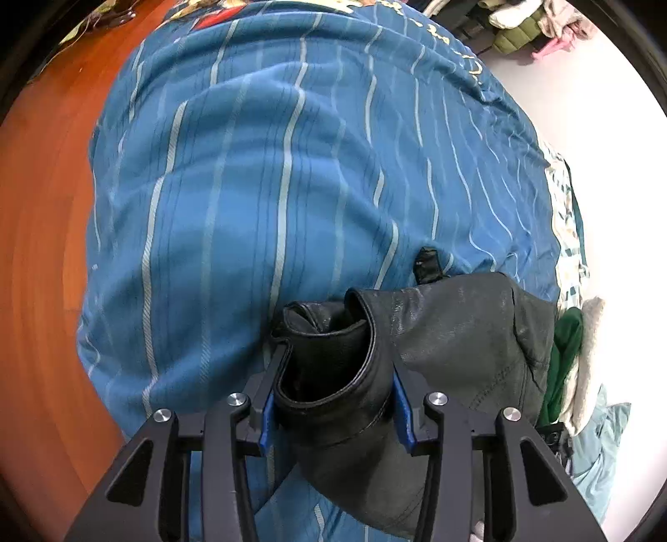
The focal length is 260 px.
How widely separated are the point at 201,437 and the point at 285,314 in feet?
0.221

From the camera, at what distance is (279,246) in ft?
0.418

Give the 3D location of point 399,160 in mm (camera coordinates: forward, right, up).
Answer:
(189, 52, 98)

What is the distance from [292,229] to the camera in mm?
131

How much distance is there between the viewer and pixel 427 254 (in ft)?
0.611

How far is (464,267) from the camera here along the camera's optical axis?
0.212 metres

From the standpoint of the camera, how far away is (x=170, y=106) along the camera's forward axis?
0.351 feet

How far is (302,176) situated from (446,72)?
336 mm

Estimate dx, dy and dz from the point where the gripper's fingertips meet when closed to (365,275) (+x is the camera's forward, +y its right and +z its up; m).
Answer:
(0.026, 0.018, 0.037)

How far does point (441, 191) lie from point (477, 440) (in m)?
0.214

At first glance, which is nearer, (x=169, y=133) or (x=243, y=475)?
(x=243, y=475)

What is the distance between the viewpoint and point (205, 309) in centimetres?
11.2

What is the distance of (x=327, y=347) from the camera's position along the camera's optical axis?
0.332 ft

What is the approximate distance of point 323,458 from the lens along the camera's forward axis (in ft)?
0.301

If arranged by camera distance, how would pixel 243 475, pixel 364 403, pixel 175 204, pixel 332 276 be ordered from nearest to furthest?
pixel 243 475, pixel 364 403, pixel 175 204, pixel 332 276

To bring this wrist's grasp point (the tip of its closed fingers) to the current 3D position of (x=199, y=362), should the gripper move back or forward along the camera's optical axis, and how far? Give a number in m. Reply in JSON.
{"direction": "back", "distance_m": 0.023}

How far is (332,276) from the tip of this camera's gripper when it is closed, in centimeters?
3.9

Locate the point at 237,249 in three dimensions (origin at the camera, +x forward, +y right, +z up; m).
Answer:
(0.118, -0.048, 0.015)

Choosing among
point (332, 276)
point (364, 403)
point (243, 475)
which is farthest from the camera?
point (332, 276)

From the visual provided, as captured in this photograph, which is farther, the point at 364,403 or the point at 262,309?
the point at 262,309

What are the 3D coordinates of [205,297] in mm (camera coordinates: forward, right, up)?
(112, -63, -9)

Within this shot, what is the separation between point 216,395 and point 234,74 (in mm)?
198

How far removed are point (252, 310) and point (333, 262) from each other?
51 millimetres

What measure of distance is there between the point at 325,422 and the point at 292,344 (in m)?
0.036

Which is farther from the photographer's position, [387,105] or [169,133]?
[387,105]

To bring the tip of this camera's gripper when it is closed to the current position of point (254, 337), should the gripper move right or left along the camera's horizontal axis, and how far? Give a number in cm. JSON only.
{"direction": "left", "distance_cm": 4.2}

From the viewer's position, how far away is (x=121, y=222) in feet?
0.332
